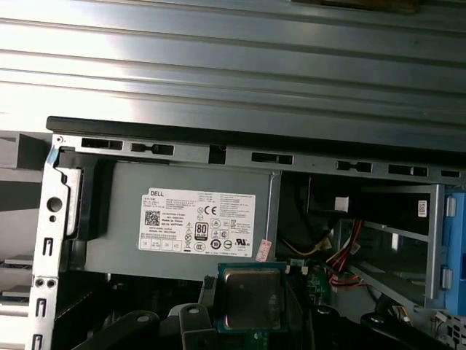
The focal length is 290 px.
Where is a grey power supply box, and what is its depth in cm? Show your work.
Location: (180, 219)
Opposite edges: (109, 215), (276, 228)
Span in pixels = sqrt((276 - 109)^2 + (228 - 215)^2) = 168 px
Physical span ≈ 11.4 cm
Distance from the camera = focal length * physical span / span in pixels = 290 * 11.4 / 168 = 19.7 cm
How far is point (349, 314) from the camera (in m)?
0.352
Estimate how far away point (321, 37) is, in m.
0.365
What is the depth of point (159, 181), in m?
0.197
